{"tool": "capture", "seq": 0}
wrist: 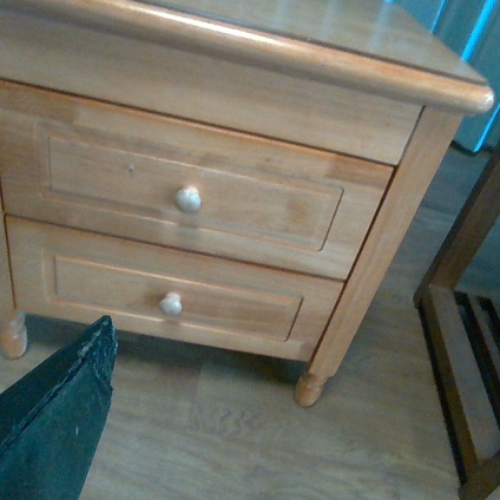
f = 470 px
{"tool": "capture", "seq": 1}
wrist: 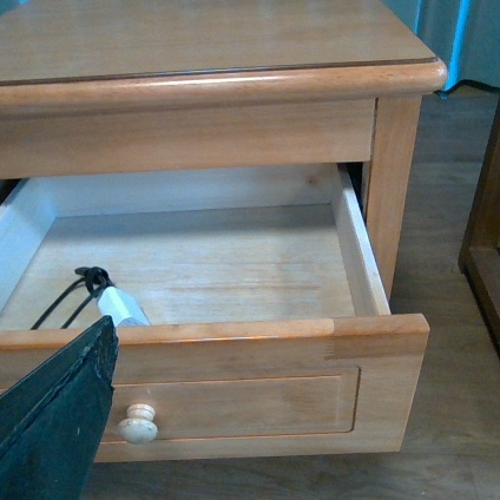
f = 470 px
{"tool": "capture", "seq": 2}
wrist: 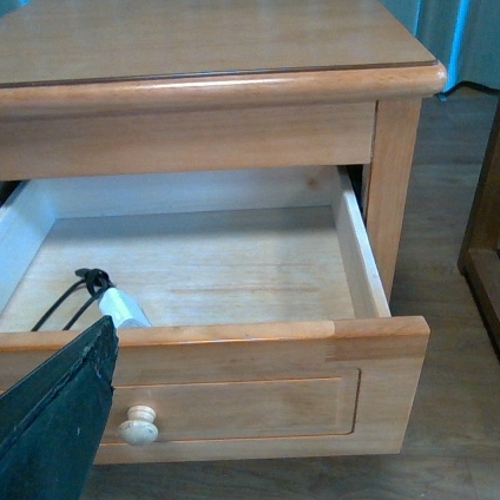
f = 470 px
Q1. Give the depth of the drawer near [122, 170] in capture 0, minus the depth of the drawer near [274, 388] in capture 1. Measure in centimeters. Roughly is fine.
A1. 15 cm

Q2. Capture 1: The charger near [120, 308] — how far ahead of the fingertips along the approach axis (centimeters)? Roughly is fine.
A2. approx. 23 cm

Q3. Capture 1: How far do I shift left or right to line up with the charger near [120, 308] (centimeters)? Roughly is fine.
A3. left by 13 cm

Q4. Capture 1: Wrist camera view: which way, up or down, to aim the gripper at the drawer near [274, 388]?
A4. down

